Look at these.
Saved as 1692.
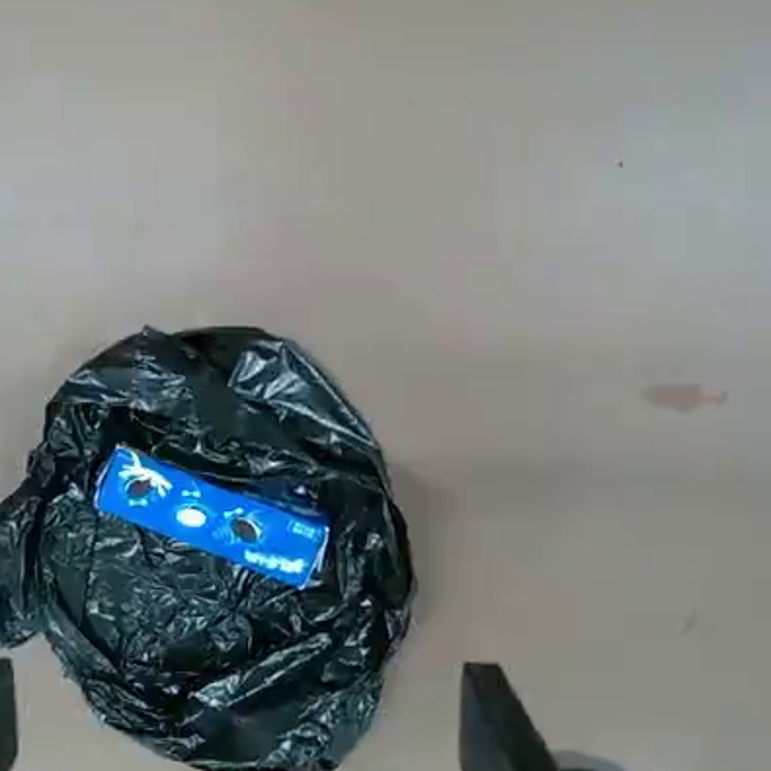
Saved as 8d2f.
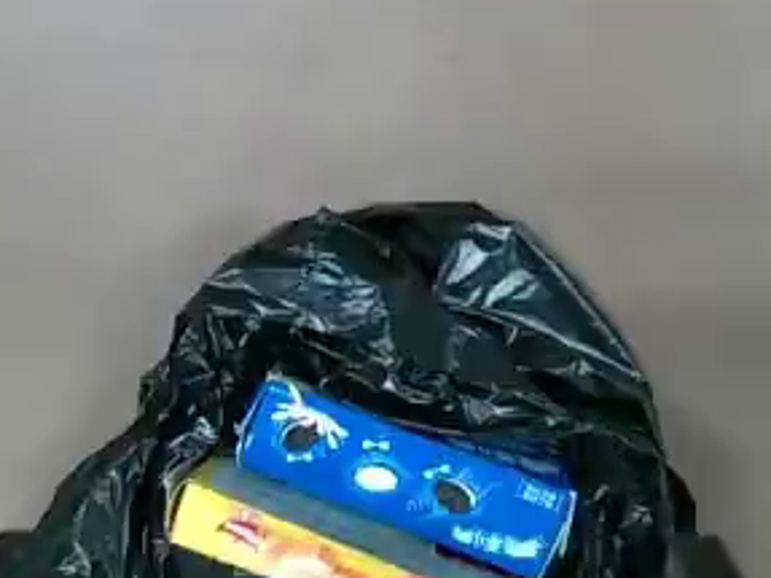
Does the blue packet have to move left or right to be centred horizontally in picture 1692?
right
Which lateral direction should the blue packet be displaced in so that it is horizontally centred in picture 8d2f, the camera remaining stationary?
left
